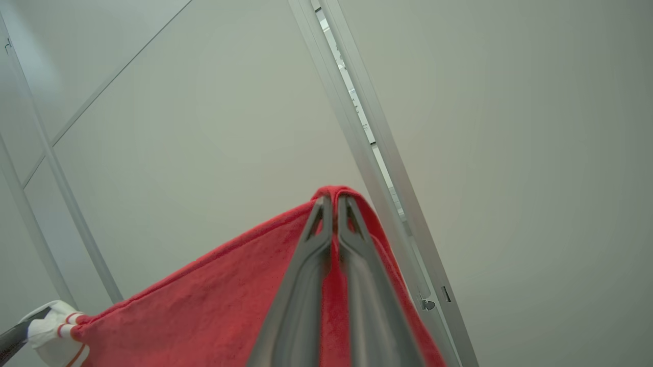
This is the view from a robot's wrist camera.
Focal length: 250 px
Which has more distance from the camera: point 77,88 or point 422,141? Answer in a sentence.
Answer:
Depth comparison of point 422,141 and point 77,88: the farther is point 77,88.
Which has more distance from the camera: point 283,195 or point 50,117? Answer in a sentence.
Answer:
Depth comparison of point 50,117 and point 283,195: the farther is point 50,117.
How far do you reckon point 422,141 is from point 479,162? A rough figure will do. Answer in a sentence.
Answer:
Between point 422,141 and point 479,162, the distance is 10 cm.
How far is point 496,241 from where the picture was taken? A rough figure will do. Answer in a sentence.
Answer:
The range from the camera to point 496,241 is 44 cm.
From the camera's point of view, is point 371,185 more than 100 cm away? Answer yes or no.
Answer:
No.
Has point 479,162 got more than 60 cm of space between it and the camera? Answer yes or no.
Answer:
No.
